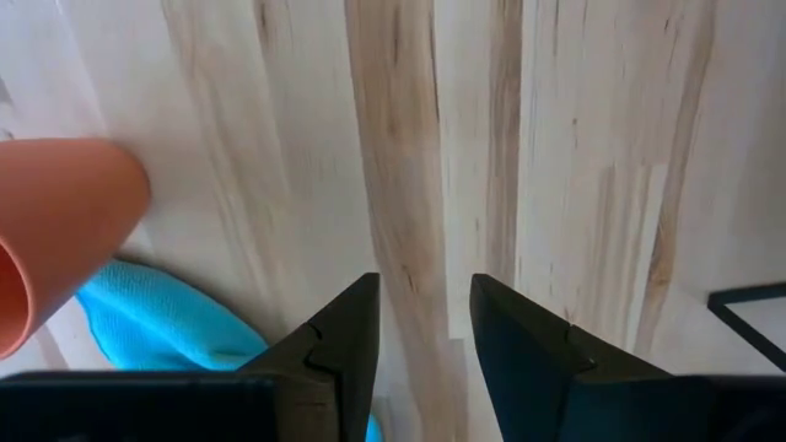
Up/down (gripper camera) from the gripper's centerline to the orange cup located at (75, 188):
up
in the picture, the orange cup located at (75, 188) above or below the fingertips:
above
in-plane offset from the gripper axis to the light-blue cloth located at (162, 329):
14.8 centimeters left / 8.3 centimeters down
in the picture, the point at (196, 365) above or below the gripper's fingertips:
below
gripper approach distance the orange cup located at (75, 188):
6.5 centimeters
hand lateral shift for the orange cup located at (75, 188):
14.6 centimeters left
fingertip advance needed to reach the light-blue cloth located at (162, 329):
10.1 centimeters
